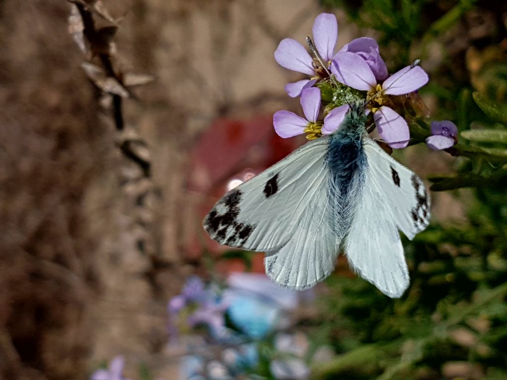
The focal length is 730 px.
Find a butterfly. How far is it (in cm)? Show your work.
Location: (328, 211)
Edges: (204, 225), (429, 201)
Size in the image = √((429 − 204)² + (225 − 201)²) = 226 px
Actual size ≈ 4.2 cm
Distance from the camera = focal length × actual size ÷ size in the image = 730 × 4.2 ÷ 226 = 13.6 cm
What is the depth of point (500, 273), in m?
0.168
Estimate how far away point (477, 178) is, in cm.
12.1
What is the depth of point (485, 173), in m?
0.124
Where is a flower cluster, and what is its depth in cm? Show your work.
Location: (344, 84)
Edges: (276, 60), (435, 145)
Size in the image = √((435 − 276)² + (145 − 60)²) = 180 px
Actual size ≈ 3.1 cm
Distance from the camera = focal length × actual size ÷ size in the image = 730 × 3.1 ÷ 180 = 12.6 cm
